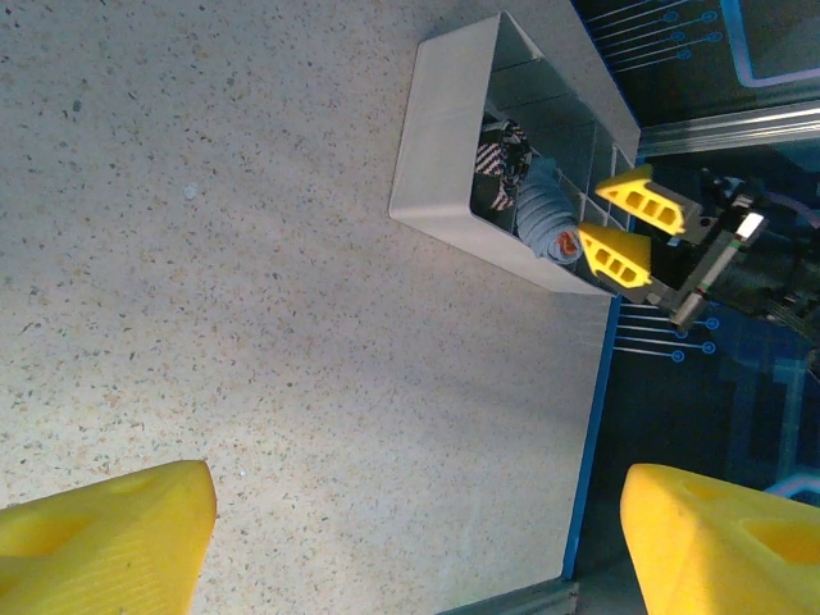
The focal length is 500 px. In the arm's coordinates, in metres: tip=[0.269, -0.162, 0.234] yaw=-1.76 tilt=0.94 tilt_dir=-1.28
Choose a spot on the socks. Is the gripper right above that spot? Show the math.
Socks: pixel (549, 221)
Where the gripper would land: (58, 351)
Gap right in the image ≈ 0.291 m
Gap up in the image ≈ 0.073 m
Image right, in the arm's axes = (cos(yaw), sin(yaw)) = (cos(-1.76), sin(-1.76)) = (-0.188, -0.982)
Image up, in the arm's axes = (-sin(yaw), cos(yaw)) = (0.982, -0.188)
Move = gap right × image right + gap up × image up = 0.291 × (-0.188, -0.982) + 0.073 × (0.982, -0.188) = (0.017, -0.299) m
Target = tip + move = (0.269, -0.162) + (0.017, -0.299) = (0.286, -0.461) m
Length of the move = √(0.017² + (-0.299)²) = 0.299 m
Lined up (within 0.02 m)? 0.299 ≥ 0.02, so no
